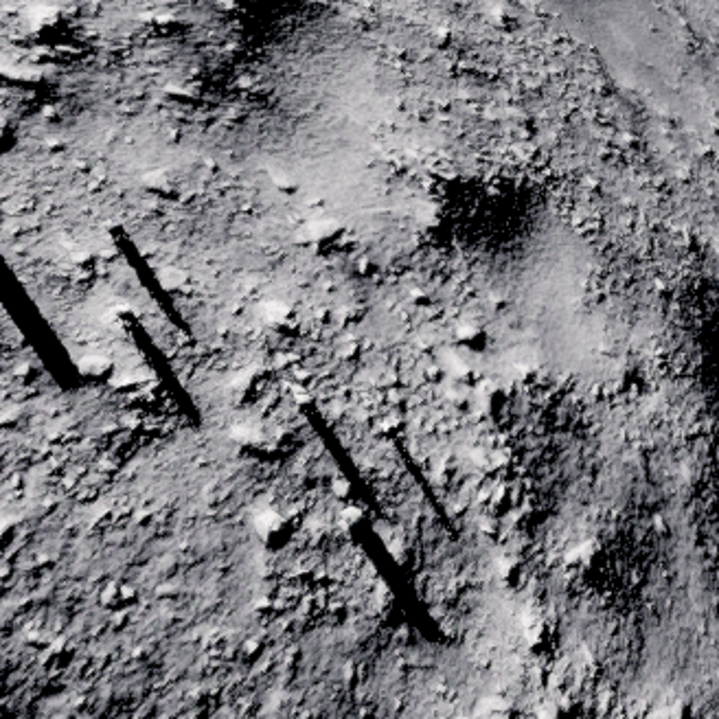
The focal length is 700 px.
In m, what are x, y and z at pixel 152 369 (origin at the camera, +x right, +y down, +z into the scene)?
(-0.46, 0.02, 1.48)

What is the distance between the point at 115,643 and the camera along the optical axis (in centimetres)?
118

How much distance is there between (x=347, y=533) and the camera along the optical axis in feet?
5.14

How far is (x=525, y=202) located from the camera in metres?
2.73

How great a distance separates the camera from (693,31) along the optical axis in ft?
17.2

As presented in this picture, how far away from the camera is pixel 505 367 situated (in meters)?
2.18

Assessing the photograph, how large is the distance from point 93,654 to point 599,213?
2.58m

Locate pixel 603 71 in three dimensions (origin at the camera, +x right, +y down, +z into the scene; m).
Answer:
(1.23, -1.49, 3.85)

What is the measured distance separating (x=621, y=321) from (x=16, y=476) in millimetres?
2164

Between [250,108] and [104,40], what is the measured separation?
459 millimetres

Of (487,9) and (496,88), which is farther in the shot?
(487,9)

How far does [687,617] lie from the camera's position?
6.81 ft

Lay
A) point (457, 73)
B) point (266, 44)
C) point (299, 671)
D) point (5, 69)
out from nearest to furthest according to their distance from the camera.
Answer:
point (299, 671) → point (5, 69) → point (266, 44) → point (457, 73)

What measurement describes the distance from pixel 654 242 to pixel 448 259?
130 cm

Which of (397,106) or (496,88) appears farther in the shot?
(496,88)

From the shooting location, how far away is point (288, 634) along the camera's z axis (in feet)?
4.50

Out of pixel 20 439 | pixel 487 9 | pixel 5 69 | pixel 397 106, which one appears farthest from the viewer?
pixel 487 9

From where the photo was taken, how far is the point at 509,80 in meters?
3.19

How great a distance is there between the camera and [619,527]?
2105 mm

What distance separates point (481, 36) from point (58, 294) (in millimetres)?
2528

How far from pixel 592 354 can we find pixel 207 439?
4.88 ft

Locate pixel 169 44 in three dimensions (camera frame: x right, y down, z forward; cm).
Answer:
(-58, -94, 205)

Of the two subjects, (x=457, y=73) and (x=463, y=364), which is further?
(x=457, y=73)
